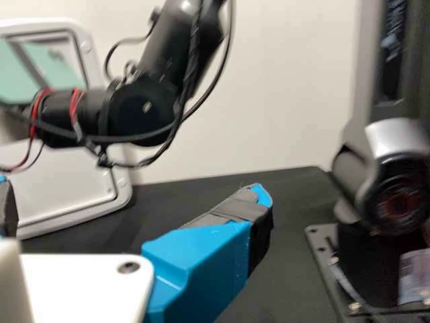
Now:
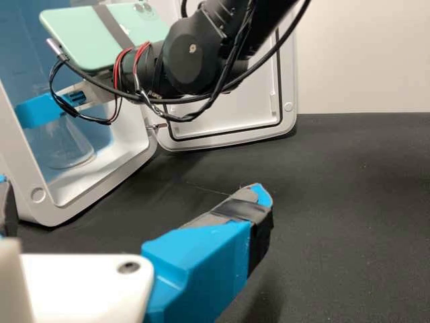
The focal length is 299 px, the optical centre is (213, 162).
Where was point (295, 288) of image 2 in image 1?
out of view
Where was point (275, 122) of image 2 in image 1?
[111, 198]
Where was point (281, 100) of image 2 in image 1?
[114, 178]
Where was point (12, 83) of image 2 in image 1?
out of view
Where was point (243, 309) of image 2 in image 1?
out of view
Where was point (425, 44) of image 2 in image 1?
[221, 125]
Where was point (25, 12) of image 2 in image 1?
out of view
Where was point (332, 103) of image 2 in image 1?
[167, 172]
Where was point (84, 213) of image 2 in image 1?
out of view
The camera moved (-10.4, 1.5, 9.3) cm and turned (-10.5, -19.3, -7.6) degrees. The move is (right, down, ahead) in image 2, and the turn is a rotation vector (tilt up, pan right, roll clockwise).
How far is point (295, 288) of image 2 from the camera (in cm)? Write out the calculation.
In image 1: out of view, so can't triangulate
Estimated depth ~ 25.6 cm
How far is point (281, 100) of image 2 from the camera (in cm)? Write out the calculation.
In image 1: (114, 178)
Lens distortion: small
With the camera's turn undone = (114, 178) rotated by (10.5, 19.3, 7.6) degrees = (220, 117)
Parallax in x = 220 - 281 = -61 px
Pixels from centre = 220 - 213 = 7 px
Depth = (focal length * move right - pixels from centre * move ahead) / parallax = (299 * (-10.4) - 7 * 9.3) / (-61) = (-3109.6 - 65.1) / (-61) = -3174.7 / (-61) = 52.0 cm
